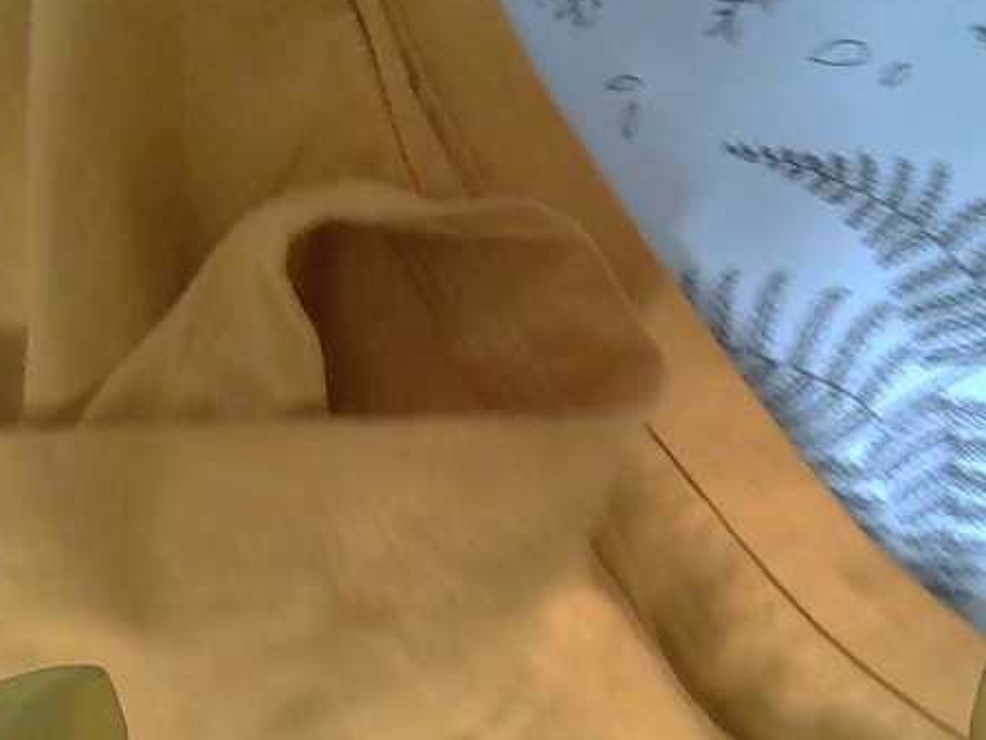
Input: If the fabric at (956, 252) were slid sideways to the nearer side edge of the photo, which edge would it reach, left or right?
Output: Right
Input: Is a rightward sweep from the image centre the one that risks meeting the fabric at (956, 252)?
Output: Yes
